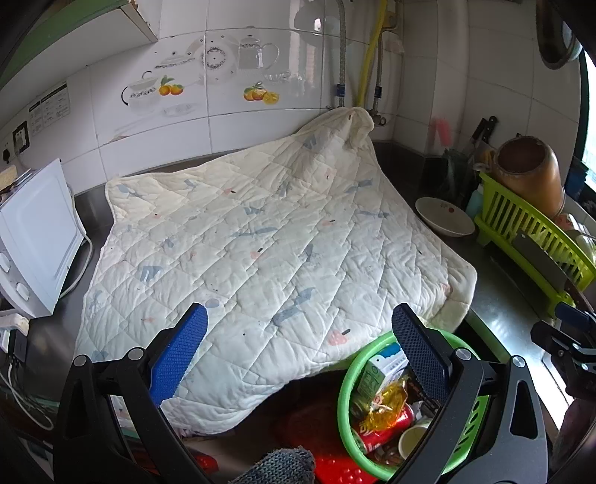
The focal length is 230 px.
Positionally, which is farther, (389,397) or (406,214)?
(406,214)

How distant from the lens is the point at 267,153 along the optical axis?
1.974 feet

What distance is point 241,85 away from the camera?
48.8 cm

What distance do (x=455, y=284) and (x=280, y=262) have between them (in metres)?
0.33

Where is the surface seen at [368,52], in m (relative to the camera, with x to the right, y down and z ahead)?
(0.196, -0.542, 0.474)

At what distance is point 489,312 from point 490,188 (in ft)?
0.98

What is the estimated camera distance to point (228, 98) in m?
0.50

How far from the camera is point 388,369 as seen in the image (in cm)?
28.3

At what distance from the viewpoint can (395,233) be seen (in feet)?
1.58

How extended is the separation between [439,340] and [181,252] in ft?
1.47

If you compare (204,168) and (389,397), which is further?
(204,168)

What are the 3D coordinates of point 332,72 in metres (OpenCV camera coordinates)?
(0.099, -0.505, 0.552)

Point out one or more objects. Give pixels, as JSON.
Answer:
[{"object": "white boxy appliance", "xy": [35, 238]}]

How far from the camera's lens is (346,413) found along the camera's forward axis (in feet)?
0.77

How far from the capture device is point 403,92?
2.102ft

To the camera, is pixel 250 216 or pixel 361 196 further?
pixel 361 196

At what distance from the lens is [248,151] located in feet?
1.89

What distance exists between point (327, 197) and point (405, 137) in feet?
1.40
